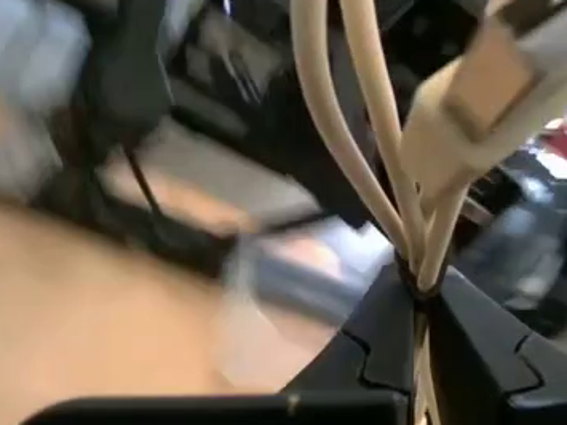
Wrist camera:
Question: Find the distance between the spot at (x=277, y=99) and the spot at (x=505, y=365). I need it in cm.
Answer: 16.5 centimetres

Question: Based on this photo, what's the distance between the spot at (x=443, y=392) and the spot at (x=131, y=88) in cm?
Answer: 46.9 centimetres

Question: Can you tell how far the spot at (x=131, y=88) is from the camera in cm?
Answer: 49.8 centimetres

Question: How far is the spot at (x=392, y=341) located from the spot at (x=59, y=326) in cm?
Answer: 41.5 centimetres

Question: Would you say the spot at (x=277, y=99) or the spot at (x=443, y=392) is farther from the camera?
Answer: the spot at (x=277, y=99)

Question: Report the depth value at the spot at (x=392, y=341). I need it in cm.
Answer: 7.1 centimetres

